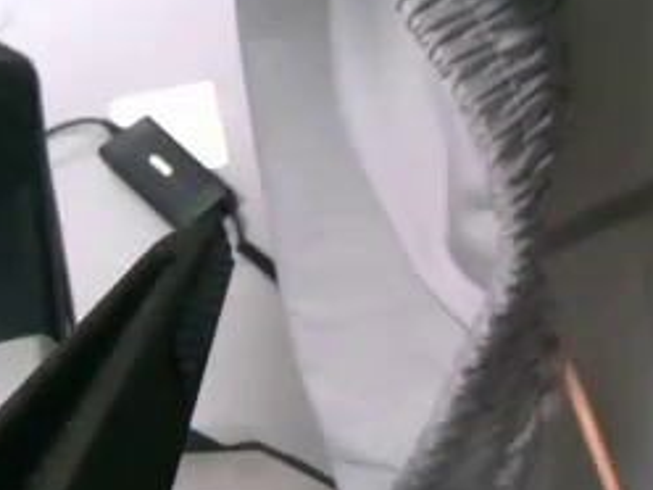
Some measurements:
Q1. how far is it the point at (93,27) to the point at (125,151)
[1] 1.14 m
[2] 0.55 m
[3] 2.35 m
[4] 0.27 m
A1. 4

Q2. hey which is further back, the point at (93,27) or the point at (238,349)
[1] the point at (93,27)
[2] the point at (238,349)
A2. 1

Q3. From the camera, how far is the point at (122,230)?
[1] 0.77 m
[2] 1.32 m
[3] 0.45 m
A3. 2

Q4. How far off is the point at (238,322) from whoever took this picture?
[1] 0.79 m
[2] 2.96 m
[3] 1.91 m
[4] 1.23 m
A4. 4

